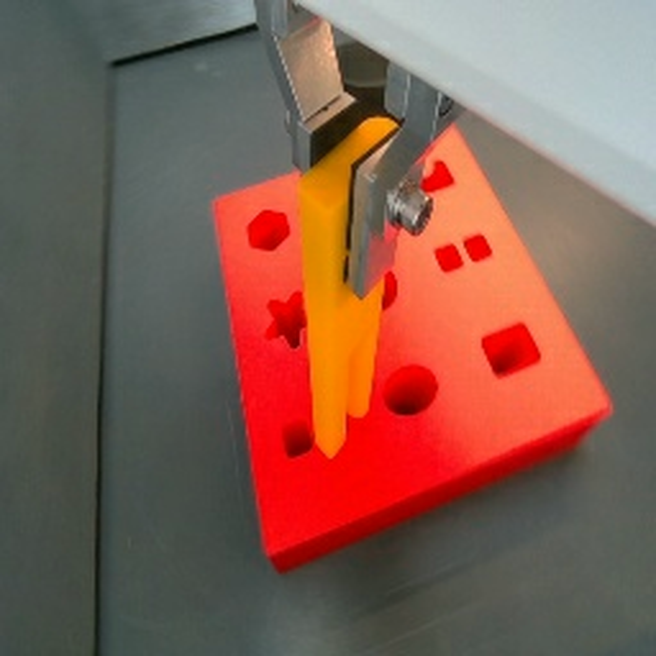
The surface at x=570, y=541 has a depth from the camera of 11 inches.
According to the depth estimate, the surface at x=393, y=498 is 9 inches from the camera.
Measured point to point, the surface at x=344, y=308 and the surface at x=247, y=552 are 7 inches apart.
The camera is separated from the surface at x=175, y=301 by 15 inches.
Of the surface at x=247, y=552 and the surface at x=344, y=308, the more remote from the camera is the surface at x=247, y=552.
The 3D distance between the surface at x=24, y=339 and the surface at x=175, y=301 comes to 5 inches.
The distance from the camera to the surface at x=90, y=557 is 11 inches.
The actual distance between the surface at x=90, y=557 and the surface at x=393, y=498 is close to 8 inches.
